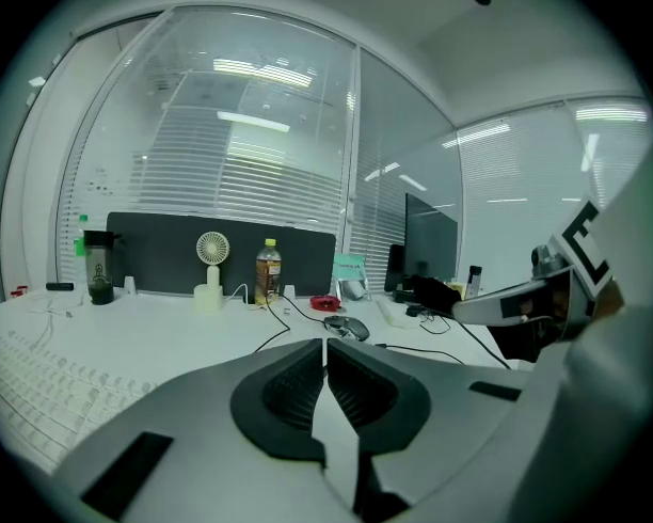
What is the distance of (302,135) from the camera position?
22.28 inches

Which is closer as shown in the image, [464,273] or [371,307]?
[371,307]

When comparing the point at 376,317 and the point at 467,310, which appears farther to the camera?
the point at 376,317

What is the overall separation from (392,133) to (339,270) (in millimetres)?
859

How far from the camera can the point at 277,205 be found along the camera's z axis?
0.561 m

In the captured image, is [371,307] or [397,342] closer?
[397,342]

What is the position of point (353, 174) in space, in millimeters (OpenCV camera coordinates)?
(118, -375, 642)

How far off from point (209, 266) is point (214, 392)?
0.491 metres

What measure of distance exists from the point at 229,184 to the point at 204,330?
0.470 m

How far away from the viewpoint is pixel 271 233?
0.491 meters

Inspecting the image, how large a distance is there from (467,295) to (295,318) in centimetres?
90.6

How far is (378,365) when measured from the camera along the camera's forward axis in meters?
0.068

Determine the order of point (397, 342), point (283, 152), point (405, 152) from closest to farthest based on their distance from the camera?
point (397, 342) → point (283, 152) → point (405, 152)

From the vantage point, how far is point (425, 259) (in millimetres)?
698

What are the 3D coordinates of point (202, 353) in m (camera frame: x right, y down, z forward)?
(-0.211, 0.158, 0.211)

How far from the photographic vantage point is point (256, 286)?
0.447 m

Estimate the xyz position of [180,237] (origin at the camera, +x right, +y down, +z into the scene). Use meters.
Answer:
(-0.426, -0.072, 0.372)

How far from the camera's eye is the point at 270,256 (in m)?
0.442

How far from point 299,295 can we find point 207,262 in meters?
0.315

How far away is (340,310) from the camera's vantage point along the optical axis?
52.1cm

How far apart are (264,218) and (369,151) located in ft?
2.012

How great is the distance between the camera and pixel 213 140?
0.429 meters

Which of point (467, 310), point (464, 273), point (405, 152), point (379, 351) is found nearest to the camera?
point (379, 351)
